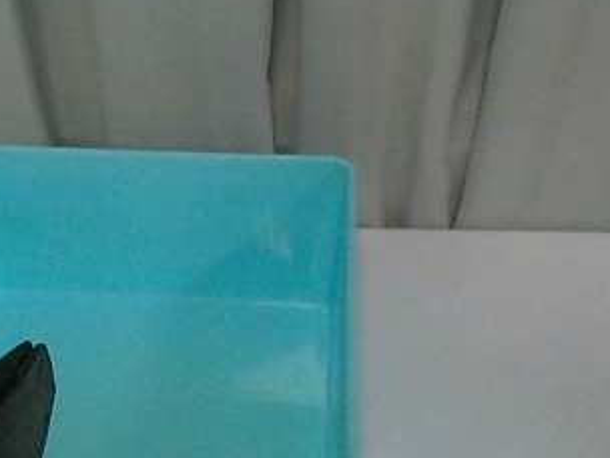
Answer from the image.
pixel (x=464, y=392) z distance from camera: 450 mm
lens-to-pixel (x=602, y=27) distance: 464 mm
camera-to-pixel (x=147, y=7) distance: 458 mm
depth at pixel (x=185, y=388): 444 mm
